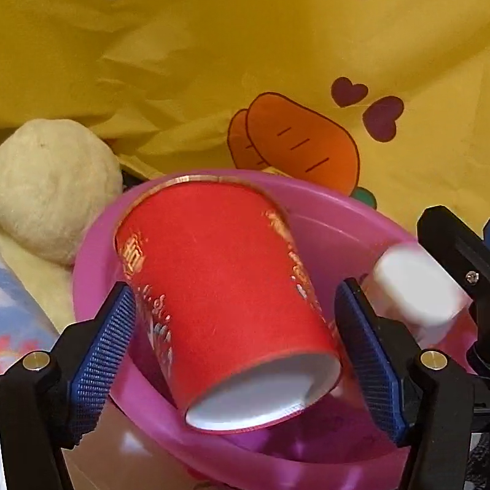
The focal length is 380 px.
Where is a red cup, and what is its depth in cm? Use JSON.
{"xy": [222, 295], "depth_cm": 10.8}
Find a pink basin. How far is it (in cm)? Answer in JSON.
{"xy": [99, 260], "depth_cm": 17.1}
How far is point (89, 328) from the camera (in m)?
0.09
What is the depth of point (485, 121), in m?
0.30
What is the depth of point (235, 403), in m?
0.10
